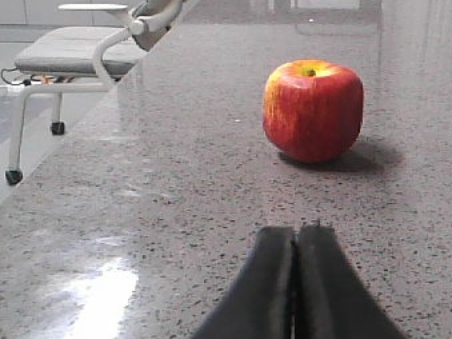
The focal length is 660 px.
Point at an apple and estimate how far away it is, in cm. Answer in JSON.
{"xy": [312, 96], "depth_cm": 44.2}
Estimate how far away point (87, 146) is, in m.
0.490
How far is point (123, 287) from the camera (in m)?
0.326
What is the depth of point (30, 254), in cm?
35.3
